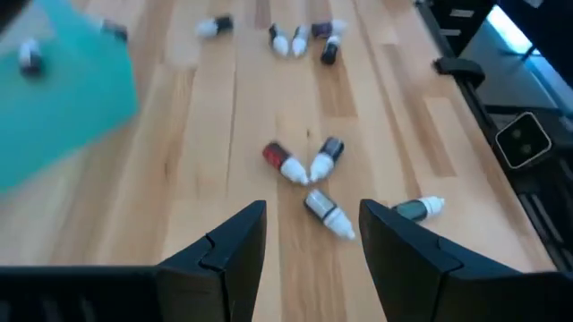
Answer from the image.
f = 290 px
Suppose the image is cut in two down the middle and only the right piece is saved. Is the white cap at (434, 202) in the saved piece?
yes
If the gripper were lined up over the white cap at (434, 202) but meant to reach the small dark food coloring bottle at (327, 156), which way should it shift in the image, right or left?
left
